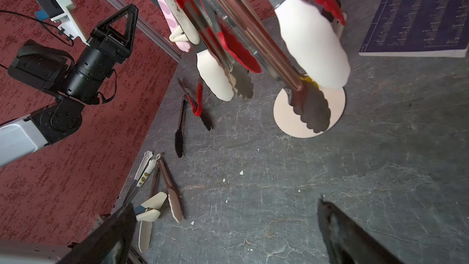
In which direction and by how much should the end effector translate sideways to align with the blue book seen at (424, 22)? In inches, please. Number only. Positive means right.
+13.0

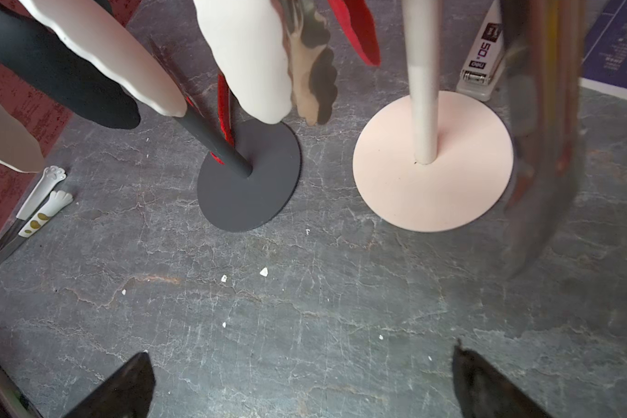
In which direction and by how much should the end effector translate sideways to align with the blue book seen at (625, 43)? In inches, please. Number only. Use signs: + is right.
+10.8

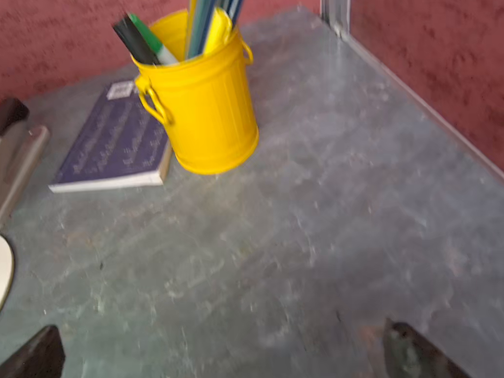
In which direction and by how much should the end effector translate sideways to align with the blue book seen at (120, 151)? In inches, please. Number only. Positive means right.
-4.5

